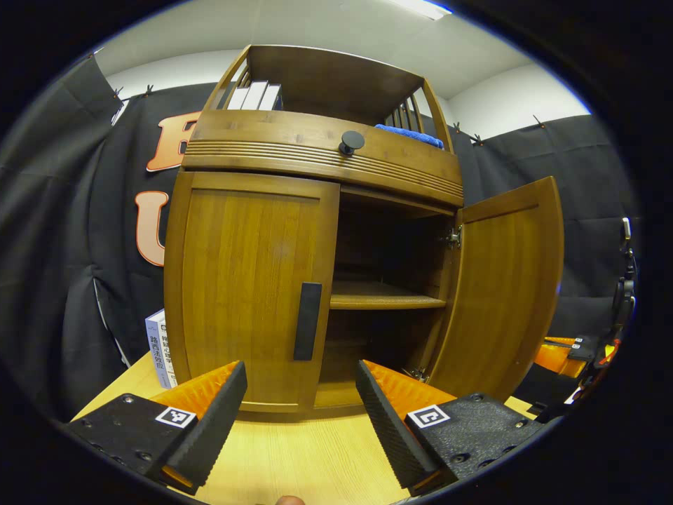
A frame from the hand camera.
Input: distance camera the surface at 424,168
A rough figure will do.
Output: approx. 40 centimeters
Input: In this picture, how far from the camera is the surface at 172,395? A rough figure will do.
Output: approx. 7 centimeters
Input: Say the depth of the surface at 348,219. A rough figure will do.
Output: approx. 72 centimeters
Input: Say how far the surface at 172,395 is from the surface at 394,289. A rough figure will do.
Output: approx. 58 centimeters
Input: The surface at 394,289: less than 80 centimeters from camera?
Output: yep
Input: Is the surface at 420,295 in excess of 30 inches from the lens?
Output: nope
